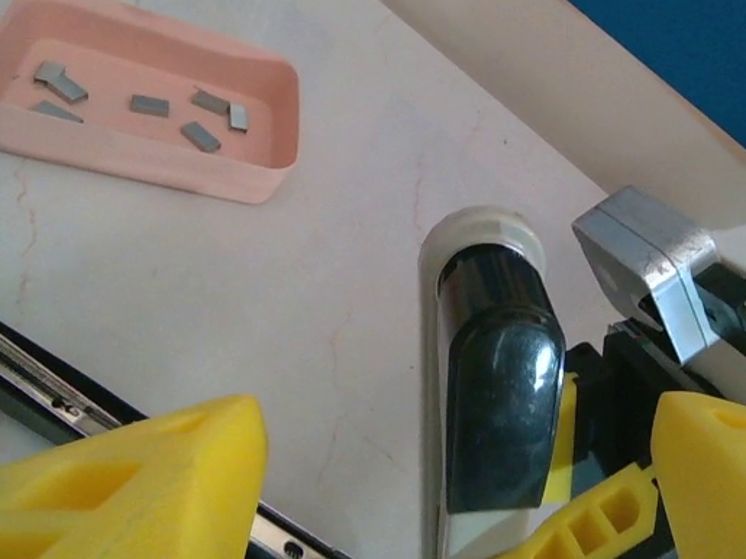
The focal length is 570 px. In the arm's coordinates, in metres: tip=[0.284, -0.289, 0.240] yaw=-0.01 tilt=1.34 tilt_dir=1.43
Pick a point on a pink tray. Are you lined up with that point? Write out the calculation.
Pink tray: at (122, 51)
Going straight down, the gripper lands: below the picture
Gap right in the picture ≈ -0.169 m
Gap up in the picture ≈ 0.341 m
Picture right, in the arm's axes = (cos(yaw), sin(yaw)) = (cos(-0.01), sin(-0.01)) = (1.000, -0.010)
Picture up, in the arm's axes = (-sin(yaw), cos(yaw)) = (0.010, 1.000)
Move = gap right × picture right + gap up × picture up = -0.169 × (1.000, -0.010) + 0.341 × (0.010, 1.000) = (-0.166, 0.343) m
Goal = tip + move = (0.284, -0.289) + (-0.166, 0.343) = (0.118, 0.054) m
Length of the move = √((-0.166)² + 0.343²) = 0.381 m
Lined up (within 0.02 m)? 0.381 ≥ 0.02, so no
